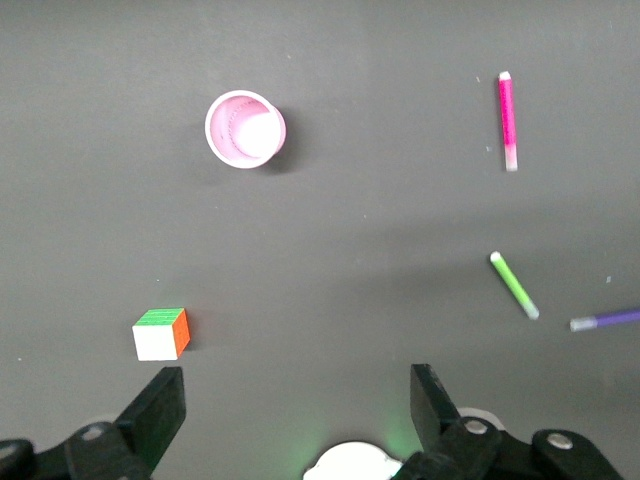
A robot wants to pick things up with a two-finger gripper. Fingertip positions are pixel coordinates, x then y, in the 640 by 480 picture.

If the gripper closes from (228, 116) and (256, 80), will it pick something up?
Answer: No

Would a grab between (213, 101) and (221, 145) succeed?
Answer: No

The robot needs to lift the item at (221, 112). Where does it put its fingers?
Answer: [[256, 89], [276, 160]]

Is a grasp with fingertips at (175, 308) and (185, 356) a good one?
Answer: Yes

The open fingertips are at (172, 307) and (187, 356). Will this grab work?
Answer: Yes

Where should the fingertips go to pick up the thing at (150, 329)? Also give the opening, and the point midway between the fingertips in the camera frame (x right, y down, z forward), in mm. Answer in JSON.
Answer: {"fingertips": [[133, 320], [186, 317]], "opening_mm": 86, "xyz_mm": [-257, 118, 609]}

